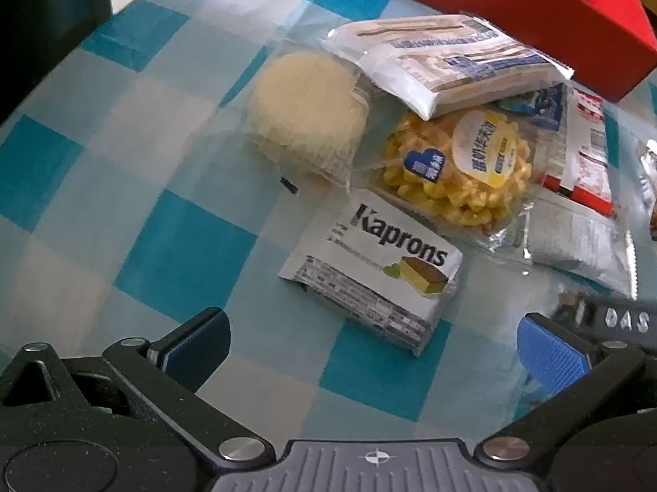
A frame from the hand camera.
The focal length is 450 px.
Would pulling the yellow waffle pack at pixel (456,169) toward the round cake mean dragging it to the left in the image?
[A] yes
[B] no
[A] yes
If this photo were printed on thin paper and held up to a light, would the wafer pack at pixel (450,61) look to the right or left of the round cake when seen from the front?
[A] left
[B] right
[B] right
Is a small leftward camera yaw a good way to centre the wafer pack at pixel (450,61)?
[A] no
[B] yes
[A] no
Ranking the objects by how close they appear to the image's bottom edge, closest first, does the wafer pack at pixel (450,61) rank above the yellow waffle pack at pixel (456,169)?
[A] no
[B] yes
[A] no
